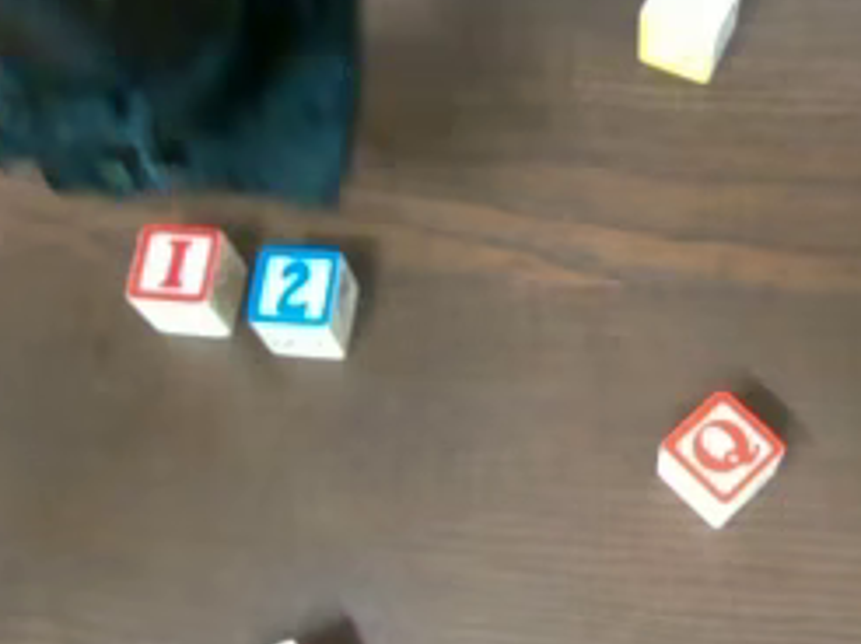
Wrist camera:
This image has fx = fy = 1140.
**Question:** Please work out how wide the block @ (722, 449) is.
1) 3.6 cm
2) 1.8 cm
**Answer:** 1) 3.6 cm

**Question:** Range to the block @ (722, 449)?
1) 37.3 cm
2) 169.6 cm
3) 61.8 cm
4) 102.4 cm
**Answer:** 1) 37.3 cm

